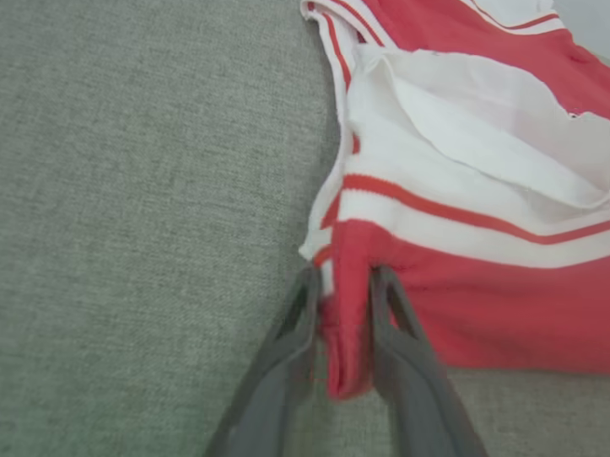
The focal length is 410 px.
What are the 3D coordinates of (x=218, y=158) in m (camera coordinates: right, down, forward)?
(-0.028, -0.023, 0.142)

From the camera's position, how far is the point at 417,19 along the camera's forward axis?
0.224 m

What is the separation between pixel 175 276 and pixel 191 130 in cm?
5.4

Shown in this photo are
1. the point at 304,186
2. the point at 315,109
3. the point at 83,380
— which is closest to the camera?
the point at 83,380

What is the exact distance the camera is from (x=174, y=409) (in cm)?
10.2

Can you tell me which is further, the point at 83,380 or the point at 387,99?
the point at 387,99

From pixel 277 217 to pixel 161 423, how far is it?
0.069m

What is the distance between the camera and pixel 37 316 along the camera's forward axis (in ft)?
0.342

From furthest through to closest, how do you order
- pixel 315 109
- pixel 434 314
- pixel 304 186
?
pixel 315 109, pixel 304 186, pixel 434 314

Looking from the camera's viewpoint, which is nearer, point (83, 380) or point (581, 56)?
point (83, 380)

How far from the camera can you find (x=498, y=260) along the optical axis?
12.6 cm

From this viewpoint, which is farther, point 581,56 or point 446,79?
point 581,56

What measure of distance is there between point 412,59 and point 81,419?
0.534 ft

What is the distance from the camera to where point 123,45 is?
15.8cm

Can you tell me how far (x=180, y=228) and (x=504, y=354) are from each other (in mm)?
113

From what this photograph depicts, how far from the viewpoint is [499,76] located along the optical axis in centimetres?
16.8

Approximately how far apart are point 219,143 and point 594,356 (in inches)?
6.08

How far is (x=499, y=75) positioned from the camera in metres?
0.168

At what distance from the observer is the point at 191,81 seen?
0.158 metres

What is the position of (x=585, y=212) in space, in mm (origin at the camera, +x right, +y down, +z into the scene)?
(108, -6, 147)

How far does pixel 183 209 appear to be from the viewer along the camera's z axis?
0.130 metres

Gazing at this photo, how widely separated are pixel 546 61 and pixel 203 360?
0.280 metres

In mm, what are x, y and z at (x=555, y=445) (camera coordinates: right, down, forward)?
(86, 74, 124)
